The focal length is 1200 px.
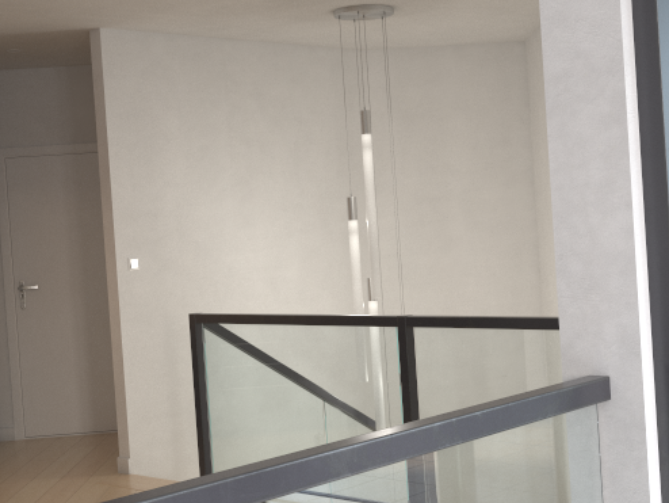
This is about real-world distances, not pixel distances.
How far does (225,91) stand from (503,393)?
3634 millimetres

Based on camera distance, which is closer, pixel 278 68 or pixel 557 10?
pixel 557 10

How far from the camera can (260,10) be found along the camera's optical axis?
702 cm

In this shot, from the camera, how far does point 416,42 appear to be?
28.5ft

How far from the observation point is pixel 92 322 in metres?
8.99

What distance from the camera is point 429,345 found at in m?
5.40

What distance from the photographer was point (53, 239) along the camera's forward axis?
8.98 m

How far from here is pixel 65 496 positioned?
6.92 m

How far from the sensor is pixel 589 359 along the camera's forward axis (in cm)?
251

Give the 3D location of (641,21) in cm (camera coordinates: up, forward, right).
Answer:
(47, 241, 63)

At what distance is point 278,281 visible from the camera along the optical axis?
829 centimetres

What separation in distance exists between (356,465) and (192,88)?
611 cm

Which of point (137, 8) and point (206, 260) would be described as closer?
point (137, 8)

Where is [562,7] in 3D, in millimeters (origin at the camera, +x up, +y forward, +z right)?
(514, 2497, 480)

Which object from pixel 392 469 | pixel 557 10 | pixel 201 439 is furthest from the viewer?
pixel 201 439

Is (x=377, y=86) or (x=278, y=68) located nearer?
(x=278, y=68)

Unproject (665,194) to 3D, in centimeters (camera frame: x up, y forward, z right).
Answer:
(12, 240, 67)

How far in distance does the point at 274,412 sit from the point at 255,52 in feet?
9.74

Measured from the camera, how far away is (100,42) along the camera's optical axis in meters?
7.35

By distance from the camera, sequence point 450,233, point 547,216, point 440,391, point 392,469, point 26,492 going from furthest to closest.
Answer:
1. point 450,233
2. point 547,216
3. point 26,492
4. point 440,391
5. point 392,469

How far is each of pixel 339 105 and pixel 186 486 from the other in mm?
7154

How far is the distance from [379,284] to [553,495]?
186 inches

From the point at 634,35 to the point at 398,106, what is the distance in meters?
6.54
